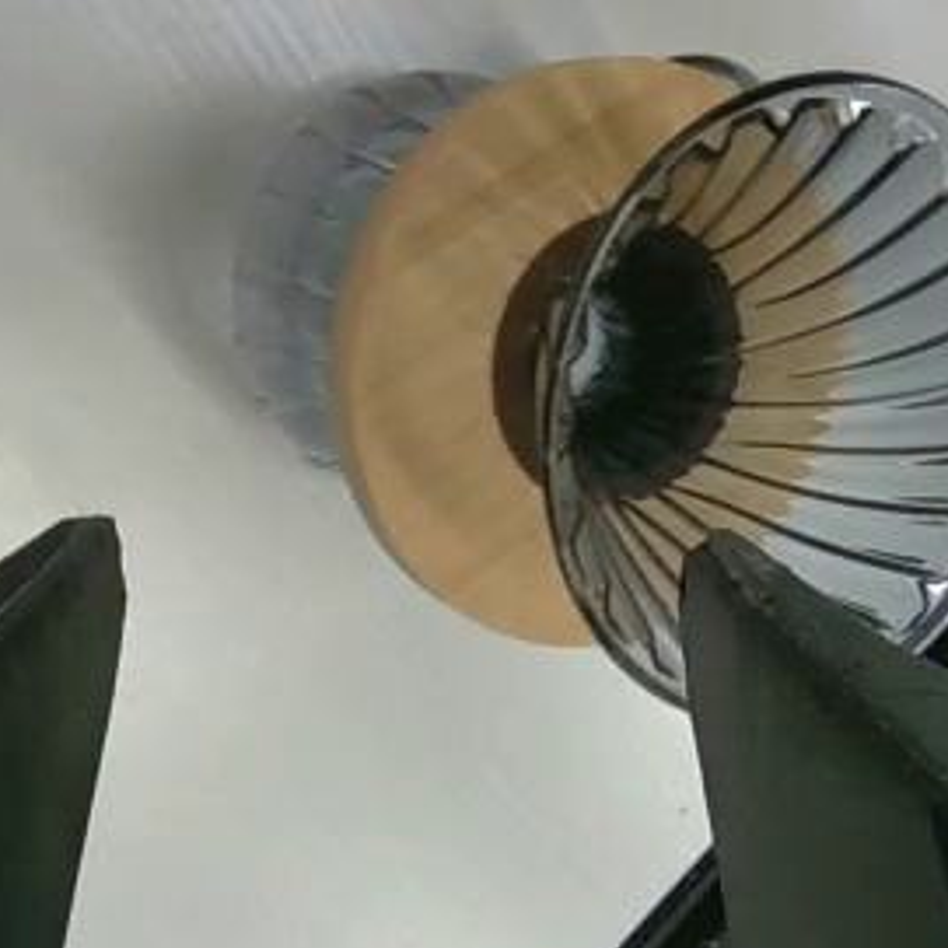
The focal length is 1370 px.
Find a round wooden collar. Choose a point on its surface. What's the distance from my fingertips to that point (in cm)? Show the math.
Where the fingertips would meet: at (393, 566), depth ≈ 14.9 cm
Round wooden collar: at (494, 197), depth ≈ 25.5 cm
Forward = object depth - fingertip depth = 25.5 - 14.9 = 10.6 cm
Right of the fingertips ≈ 1.9 cm
Down from the fingertips ≈ -5.5 cm
Straight-line distance = sqrt(forward^2 + right^2 + down^2) = sqrt(10.6^2 + 1.9^2 + (-5.5)^2) = 12.1 cm
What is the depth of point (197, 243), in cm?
34.0
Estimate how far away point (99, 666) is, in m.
0.14
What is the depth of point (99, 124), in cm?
32.5
